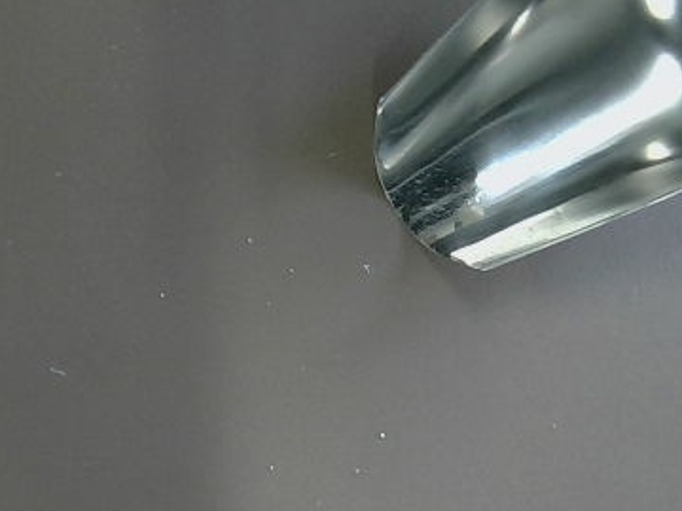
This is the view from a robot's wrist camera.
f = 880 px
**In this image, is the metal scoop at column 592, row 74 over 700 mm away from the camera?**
Nope

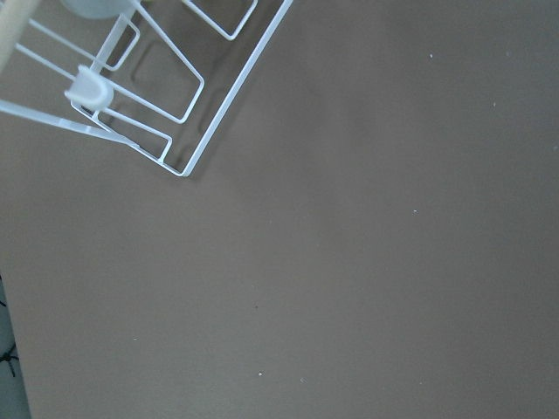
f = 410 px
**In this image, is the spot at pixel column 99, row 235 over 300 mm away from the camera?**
Yep

